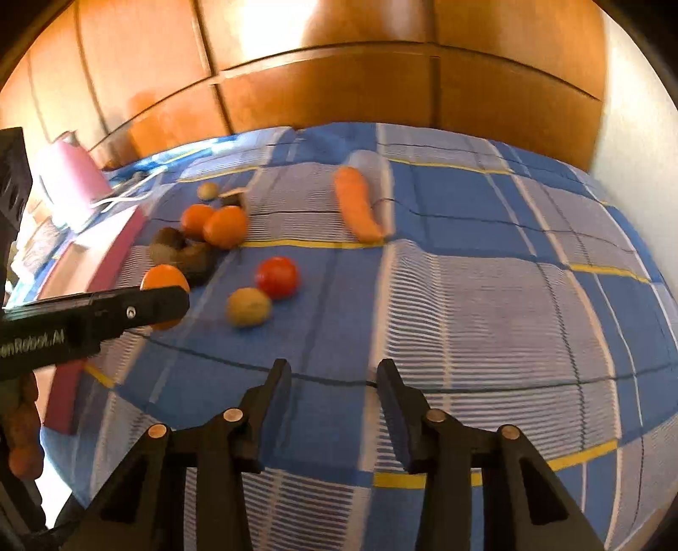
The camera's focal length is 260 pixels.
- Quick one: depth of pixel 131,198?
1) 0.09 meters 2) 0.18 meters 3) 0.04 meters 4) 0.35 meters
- 4
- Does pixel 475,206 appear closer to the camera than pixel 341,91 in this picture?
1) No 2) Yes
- 2
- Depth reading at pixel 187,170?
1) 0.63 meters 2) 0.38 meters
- 2
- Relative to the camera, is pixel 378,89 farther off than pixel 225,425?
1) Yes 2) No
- 1
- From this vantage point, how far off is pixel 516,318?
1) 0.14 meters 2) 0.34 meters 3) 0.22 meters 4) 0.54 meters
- 1
